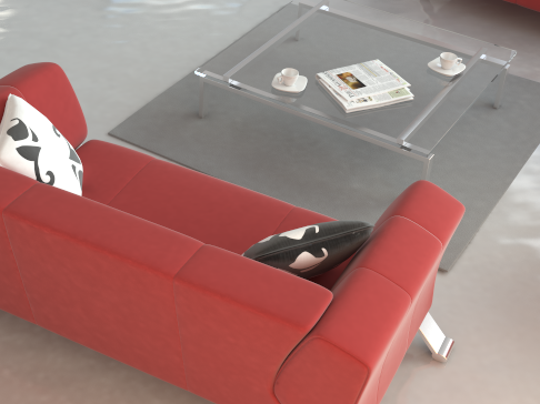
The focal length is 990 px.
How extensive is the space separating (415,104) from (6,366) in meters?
2.12

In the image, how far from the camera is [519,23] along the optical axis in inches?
227

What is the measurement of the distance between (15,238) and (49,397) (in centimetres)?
64

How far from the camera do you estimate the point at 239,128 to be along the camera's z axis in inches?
184

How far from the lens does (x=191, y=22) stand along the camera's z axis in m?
5.54

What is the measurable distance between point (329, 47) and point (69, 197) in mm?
2140

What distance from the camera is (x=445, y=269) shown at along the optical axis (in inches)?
156

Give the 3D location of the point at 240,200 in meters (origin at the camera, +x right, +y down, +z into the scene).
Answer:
(-0.11, -0.01, 3.59)

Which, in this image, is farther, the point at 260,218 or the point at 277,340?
the point at 260,218

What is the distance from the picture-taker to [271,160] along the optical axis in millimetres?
4488

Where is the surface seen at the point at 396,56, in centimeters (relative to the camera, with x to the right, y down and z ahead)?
(60, -70, 476)

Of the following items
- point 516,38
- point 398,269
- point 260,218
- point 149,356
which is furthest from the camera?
point 516,38

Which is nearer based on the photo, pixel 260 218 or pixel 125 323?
pixel 125 323

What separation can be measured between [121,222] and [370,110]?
175cm

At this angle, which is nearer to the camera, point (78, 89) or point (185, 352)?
point (185, 352)

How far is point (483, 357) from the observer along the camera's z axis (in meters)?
3.61

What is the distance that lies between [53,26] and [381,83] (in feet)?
6.52

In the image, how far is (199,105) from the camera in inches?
185

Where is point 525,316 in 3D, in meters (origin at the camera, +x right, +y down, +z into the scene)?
(0.96, 0.43, 3.79)

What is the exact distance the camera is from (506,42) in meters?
5.57

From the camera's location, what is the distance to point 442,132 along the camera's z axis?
4243 millimetres

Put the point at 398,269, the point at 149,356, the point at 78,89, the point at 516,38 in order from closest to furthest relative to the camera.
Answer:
the point at 398,269 → the point at 149,356 → the point at 78,89 → the point at 516,38

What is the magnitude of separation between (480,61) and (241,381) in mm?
2444
